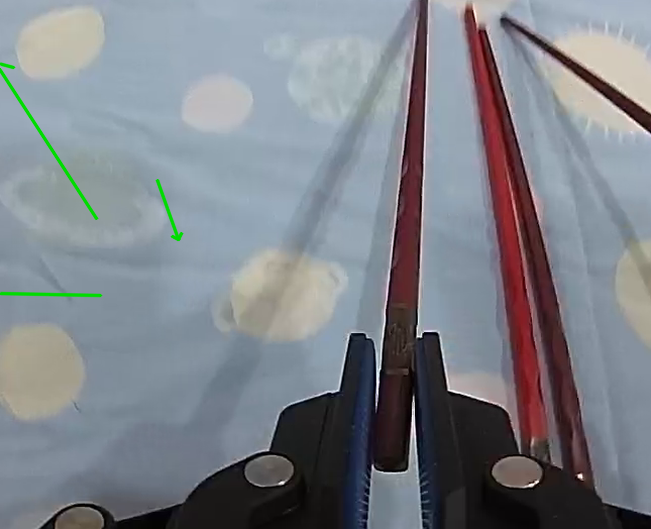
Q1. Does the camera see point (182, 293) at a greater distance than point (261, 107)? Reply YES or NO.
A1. NO

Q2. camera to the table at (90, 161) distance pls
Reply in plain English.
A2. The table at (90, 161) sits 9.2 inches from the camera.

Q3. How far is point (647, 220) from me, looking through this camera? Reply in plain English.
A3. In camera coordinates, point (647, 220) has a depth of 8.9 inches.

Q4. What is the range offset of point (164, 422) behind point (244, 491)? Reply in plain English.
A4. Taking point (244, 491) as the reference, point (164, 422) is farther away by 4.4 inches.

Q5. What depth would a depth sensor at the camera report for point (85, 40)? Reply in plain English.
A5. Seen from the camera, point (85, 40) lies at a depth of 10.3 inches.

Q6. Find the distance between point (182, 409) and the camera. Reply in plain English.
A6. The distance from the camera to point (182, 409) is 7.6 inches.

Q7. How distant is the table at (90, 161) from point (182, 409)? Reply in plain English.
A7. The direct distance between point (182, 409) and the table at (90, 161) works out to 4.2 inches.

